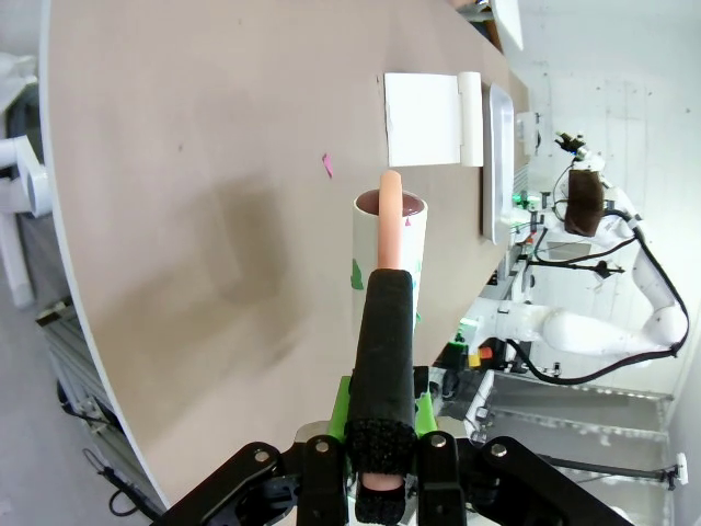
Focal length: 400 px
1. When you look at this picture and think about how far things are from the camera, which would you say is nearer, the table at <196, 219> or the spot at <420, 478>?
The spot at <420, 478> sits closer.
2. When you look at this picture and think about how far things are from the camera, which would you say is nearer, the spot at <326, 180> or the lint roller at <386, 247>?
The lint roller at <386, 247> sits closer.
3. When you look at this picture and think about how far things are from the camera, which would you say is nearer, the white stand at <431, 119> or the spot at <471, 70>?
The white stand at <431, 119> sits closer.
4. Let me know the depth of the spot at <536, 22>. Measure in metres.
2.978 metres, roughly.
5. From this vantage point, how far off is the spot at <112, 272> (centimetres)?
17.9 centimetres.
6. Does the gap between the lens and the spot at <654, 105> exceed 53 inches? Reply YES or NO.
YES
